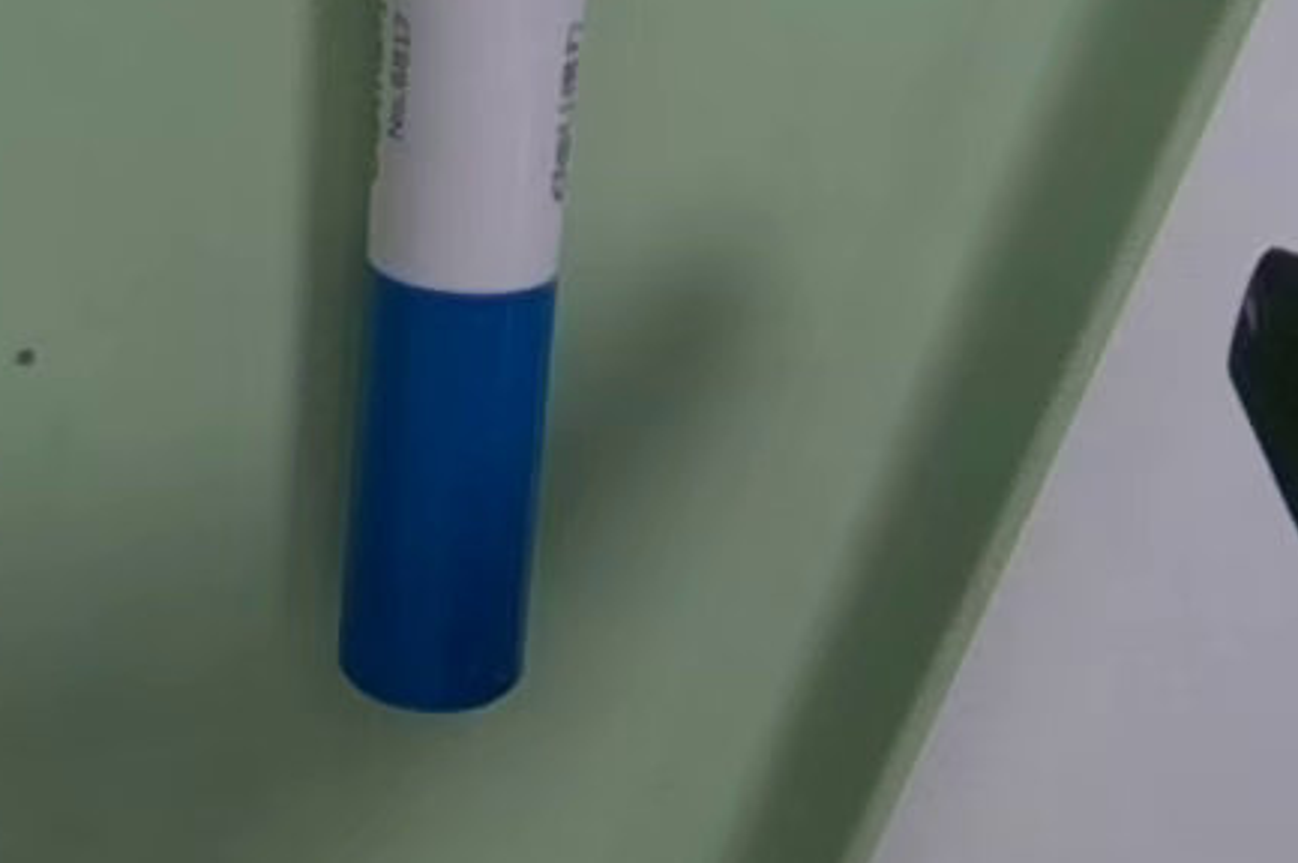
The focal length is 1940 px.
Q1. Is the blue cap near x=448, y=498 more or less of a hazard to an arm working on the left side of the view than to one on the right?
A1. more

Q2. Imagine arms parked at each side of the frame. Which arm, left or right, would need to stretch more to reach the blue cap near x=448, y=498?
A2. right

